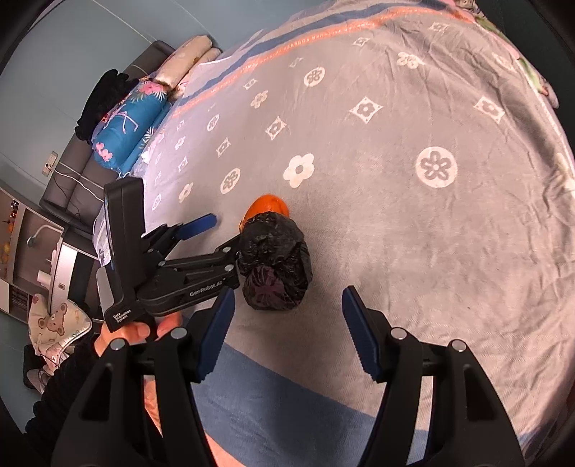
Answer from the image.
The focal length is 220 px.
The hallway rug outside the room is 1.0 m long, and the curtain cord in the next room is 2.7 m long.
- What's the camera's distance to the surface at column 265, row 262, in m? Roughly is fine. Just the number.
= 0.18
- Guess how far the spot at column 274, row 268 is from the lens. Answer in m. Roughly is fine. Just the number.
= 0.17
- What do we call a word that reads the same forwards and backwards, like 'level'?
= A word like that is called a palindrome.
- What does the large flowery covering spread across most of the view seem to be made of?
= Woven or quilted fabric
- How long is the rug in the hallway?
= The hallway rug is 1.0 m long.
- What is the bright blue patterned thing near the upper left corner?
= A pillow or cushion
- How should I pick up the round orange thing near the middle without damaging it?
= Grip it gently, without squeezing
